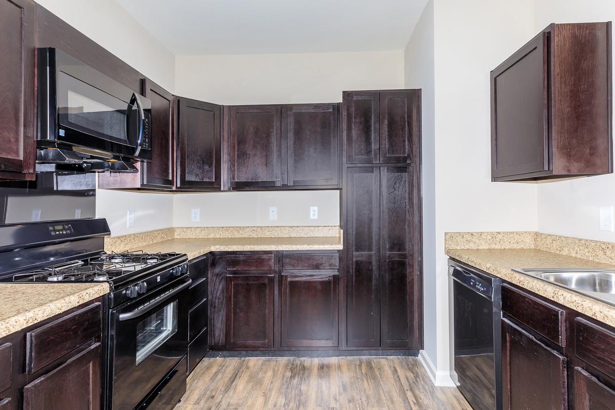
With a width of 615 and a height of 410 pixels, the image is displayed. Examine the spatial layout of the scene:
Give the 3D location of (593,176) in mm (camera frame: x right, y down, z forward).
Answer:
(1500, -149, 1744)

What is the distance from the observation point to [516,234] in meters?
2.20

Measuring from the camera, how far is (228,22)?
2639 millimetres

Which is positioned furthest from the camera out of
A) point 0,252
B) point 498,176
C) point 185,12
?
point 185,12

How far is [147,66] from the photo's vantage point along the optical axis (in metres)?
2.74

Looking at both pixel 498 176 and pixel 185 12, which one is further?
pixel 185 12

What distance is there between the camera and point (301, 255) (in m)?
2.59

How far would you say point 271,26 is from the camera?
2.71 m

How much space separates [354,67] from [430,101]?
1.09m

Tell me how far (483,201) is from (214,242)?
6.67 ft

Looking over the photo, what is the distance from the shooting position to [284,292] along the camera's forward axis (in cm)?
258

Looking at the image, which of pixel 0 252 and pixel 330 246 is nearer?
pixel 0 252

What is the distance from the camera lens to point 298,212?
10.2ft

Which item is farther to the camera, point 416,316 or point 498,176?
point 416,316

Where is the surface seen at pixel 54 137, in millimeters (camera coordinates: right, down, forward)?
(-960, -257, 1259)

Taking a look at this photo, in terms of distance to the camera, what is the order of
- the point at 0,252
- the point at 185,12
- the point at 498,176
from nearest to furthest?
the point at 0,252 < the point at 498,176 < the point at 185,12

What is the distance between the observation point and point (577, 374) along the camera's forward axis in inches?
44.3

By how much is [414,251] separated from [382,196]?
491 mm

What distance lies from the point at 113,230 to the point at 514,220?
2.71 meters

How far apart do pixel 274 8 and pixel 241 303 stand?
7.34 ft

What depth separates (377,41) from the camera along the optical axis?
295 centimetres

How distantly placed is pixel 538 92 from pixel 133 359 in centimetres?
228

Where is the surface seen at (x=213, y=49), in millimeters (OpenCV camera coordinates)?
(-877, -1453, 3113)
